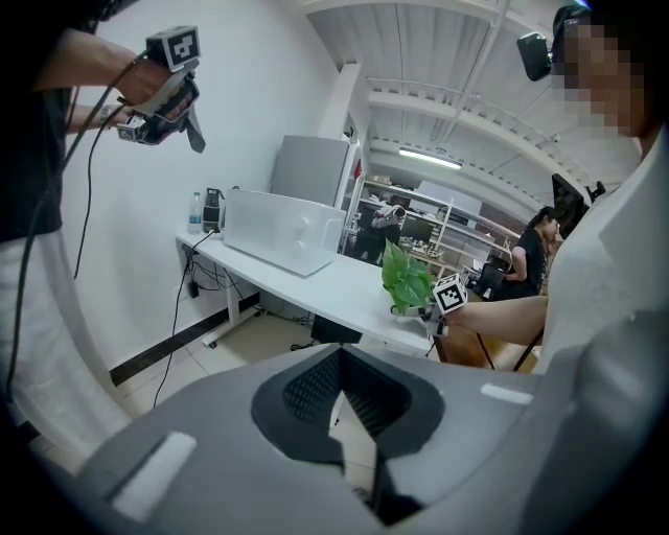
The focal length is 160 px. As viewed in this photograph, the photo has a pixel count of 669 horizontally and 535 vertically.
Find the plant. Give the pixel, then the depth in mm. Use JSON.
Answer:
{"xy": [406, 280], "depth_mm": 356}

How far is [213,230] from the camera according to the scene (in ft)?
2.267

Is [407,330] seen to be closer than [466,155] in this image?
Yes

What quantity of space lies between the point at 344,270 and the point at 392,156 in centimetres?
406.2

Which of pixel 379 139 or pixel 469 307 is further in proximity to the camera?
pixel 379 139

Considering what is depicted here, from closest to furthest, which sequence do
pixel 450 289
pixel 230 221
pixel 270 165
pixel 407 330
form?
pixel 450 289 < pixel 407 330 < pixel 230 221 < pixel 270 165

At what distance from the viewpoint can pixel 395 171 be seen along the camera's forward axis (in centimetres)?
367.9

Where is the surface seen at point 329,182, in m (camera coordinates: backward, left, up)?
(-0.987, 0.071, 0.571)

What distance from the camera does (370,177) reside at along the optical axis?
320.5 cm

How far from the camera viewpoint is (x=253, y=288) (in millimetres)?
1282

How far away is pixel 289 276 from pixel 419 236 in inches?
117.07

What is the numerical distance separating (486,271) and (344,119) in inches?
109.70

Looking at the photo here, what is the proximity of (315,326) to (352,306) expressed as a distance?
864 millimetres

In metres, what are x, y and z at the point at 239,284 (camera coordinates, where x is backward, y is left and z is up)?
(-1.124, 0.792, -0.138)

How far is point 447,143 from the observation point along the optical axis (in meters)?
2.233

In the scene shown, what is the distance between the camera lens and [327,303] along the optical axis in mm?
438

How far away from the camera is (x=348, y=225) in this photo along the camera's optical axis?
10.618 feet

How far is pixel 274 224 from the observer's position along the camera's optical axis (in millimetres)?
512
